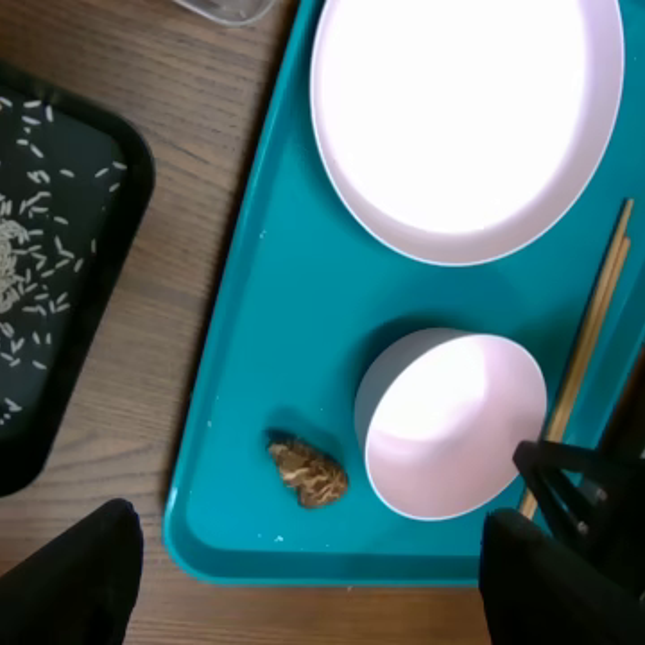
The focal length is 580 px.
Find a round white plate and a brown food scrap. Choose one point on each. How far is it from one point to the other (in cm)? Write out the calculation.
Round white plate: at (466, 117), depth: about 32.1 cm
Brown food scrap: at (310, 470), depth: about 33.8 cm
Difference across the image: about 21.7 cm
Depth difference = 33.8 - 32.1 = 1.7 cm
Distance = sqrt(difference across the image^2 + depth difference^2) = sqrt(21.7^2 + 1.7^2) = 21.8 cm
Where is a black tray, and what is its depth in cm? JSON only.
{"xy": [106, 214], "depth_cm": 28.0}
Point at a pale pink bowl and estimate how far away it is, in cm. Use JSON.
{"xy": [450, 421], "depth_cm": 38.5}
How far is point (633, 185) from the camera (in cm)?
38.0
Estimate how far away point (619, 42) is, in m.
0.318
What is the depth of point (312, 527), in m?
0.386
